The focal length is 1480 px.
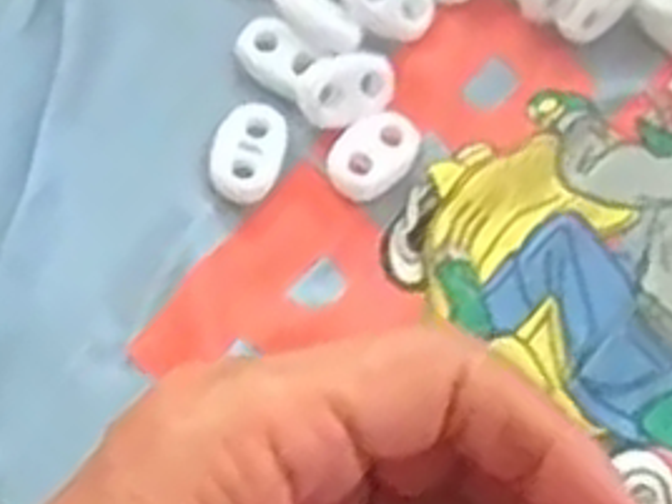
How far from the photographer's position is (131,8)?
1.090 ft

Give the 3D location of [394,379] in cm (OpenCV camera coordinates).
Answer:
(0.9, 2.1, 24.1)

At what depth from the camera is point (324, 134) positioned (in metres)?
0.326

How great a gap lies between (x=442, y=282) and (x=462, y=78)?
0.049m

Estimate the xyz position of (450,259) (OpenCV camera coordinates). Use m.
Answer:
(0.024, 0.002, 0.318)

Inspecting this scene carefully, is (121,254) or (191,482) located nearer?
(191,482)

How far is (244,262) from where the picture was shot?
1.027ft

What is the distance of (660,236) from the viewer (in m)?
0.327

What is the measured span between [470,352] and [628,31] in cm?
12.8

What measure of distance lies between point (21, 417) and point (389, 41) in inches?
4.61

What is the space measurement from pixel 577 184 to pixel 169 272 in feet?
0.303

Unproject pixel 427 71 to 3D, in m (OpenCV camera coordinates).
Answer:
(0.020, -0.040, 0.333)

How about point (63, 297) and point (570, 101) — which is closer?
point (63, 297)

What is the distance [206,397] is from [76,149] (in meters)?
0.102

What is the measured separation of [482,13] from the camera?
0.342m

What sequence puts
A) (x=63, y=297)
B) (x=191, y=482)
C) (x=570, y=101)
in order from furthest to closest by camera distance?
(x=570, y=101) > (x=63, y=297) > (x=191, y=482)

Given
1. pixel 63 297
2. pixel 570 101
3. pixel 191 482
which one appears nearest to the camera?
pixel 191 482

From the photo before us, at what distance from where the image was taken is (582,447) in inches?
9.67

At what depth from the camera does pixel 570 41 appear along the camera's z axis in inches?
13.46

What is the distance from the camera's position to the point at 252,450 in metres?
0.231

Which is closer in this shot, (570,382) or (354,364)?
(354,364)

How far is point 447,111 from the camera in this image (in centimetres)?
33.1

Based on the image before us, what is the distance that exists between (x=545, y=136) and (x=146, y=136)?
0.088 metres
